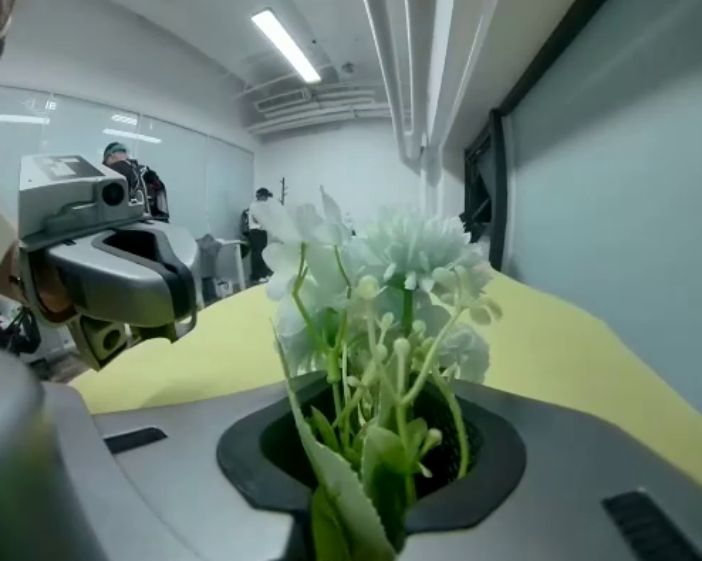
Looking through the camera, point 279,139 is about 346 centimetres away.
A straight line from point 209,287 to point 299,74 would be 308 centimetres long.
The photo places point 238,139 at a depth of 304 centimetres.
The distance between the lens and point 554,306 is 37 centimetres.
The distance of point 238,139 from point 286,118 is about 92 centimetres.
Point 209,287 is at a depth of 256 centimetres.
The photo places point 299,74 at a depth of 212 centimetres.
